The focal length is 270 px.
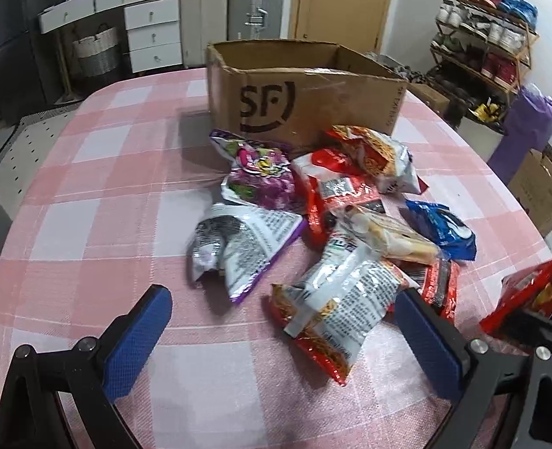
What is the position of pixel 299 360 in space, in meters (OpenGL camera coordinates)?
(0.016, -0.102, -0.185)

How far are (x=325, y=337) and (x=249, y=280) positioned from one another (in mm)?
66

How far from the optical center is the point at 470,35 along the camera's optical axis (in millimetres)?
1249

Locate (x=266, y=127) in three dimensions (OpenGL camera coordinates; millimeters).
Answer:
(-11, 102, -275)

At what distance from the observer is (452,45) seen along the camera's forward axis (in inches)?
56.19

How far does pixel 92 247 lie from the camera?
0.232 metres

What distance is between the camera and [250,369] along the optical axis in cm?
17.9

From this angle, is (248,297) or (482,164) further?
(482,164)

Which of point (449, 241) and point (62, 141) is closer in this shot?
point (449, 241)

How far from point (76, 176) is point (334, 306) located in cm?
35.9

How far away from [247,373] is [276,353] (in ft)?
0.089

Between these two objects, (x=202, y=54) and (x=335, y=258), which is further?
(x=202, y=54)

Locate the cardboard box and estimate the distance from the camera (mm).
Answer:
(303,91), 255 mm

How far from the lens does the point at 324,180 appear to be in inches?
10.36

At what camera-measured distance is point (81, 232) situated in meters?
0.241

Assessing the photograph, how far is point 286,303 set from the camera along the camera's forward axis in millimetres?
188

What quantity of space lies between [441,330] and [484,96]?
86.53 inches

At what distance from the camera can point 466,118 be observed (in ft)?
3.941
